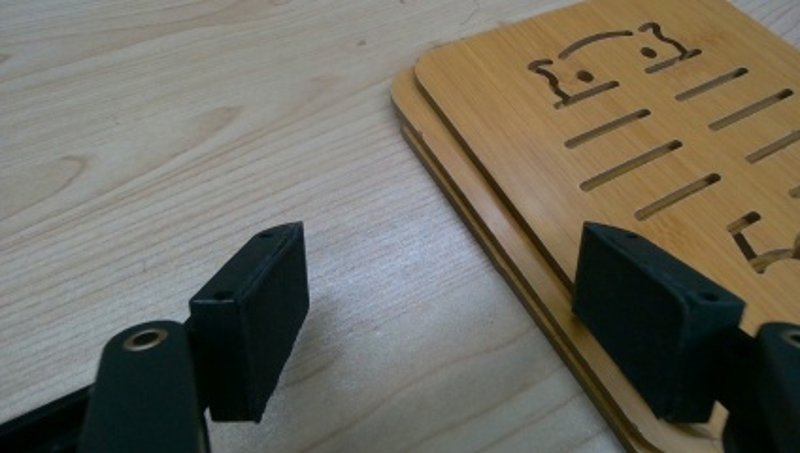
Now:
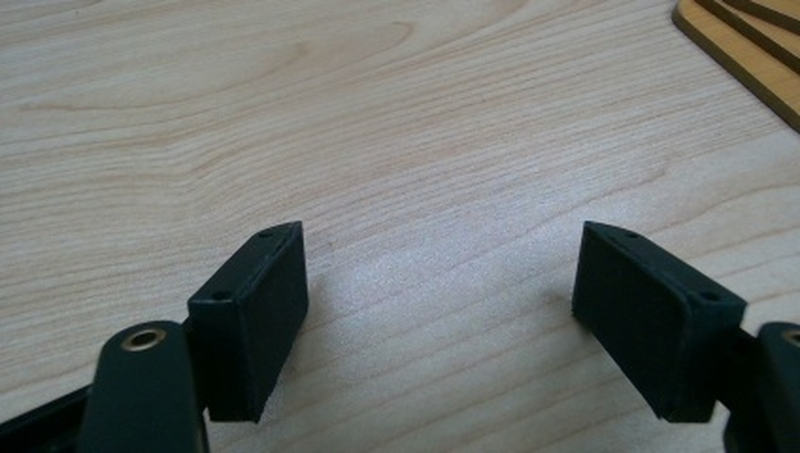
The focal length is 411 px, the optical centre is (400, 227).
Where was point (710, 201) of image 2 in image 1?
[388, 388]
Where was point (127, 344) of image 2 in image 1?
on the gripper
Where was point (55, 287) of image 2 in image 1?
out of view
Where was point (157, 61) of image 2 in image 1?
out of view
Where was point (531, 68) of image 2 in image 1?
[219, 213]
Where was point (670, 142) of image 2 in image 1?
[361, 305]
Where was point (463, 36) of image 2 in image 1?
[148, 172]
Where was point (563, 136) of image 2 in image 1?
hidden
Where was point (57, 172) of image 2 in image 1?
out of view
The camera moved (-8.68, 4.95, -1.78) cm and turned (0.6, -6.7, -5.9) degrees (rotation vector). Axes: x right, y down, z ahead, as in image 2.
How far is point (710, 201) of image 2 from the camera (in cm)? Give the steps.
Same point in image 1: (388, 388)
Lens distortion: small
Without the rotation = (388, 388) rotated by (-0.6, 6.7, 5.9) degrees = (419, 394)
Shift in x = 419 - 710 = -291 px
Pixels from centre = 419 - 400 = 19 px
Depth = (focal length * move right - pixels from centre * move ahead) / shift = (411 * (-8.68) - 19 * (-1.78)) / (-291) = (-3567.48 - (-33.82)) / (-291) = -3533.66 / (-291) = 12.1 cm
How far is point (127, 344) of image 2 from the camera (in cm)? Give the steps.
Same point in image 1: it moves with the camera, so can't triangulate
Depth by eye ≈ 6.1 cm
